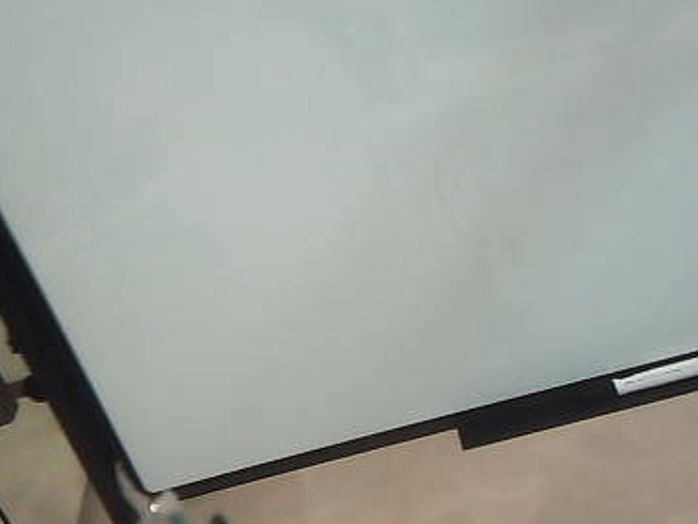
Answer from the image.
For this image, determine the depth of the surface at column 251, row 2. Measure in mm. Return JSON.
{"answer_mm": 617}
Has the surface at column 284, row 169 got more than 1000 mm of space between it and the camera? Return JSON.
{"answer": false}
How far away does the surface at column 77, row 100 sit from the point where this was shot, in mm? Return JSON.
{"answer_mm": 643}
Between the surface at column 331, row 435 and the surface at column 390, row 49, what's closest to the camera? Return JSON.
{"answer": "surface at column 390, row 49"}
How far is the surface at column 364, row 87 from me, looking through this camera, in mm? Return JSON.
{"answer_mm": 655}
If I'm looking through this camera, how far away is the surface at column 223, row 300, in mm? Return JSON.
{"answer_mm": 738}
